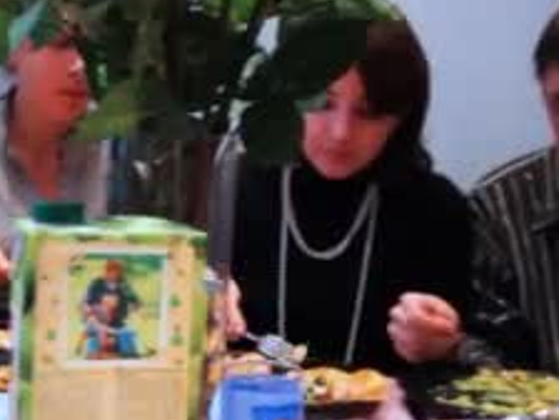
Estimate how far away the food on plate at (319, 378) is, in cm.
138.7
